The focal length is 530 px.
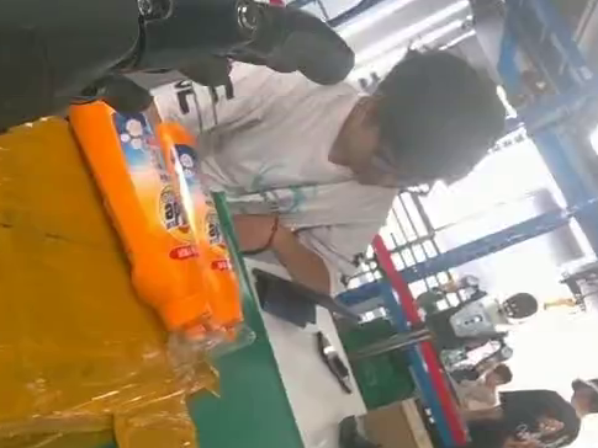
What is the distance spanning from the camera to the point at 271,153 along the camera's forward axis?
0.99m

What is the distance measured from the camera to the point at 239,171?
99.9 cm

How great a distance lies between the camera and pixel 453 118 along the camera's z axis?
0.80 m

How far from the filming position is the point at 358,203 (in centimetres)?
107.6

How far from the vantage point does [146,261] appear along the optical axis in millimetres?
499

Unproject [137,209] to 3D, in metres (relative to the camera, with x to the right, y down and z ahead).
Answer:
(-0.158, -0.014, 0.500)

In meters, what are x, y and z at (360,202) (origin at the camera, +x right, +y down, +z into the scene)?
(0.119, -0.043, 1.076)

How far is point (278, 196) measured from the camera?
1041 millimetres

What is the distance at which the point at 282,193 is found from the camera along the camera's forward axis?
1040mm

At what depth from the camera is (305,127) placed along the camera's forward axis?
98.7cm

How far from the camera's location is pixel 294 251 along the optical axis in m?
1.06

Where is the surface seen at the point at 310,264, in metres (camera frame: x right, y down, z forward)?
(0.019, 0.082, 1.093)

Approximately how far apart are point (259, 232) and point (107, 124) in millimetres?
550
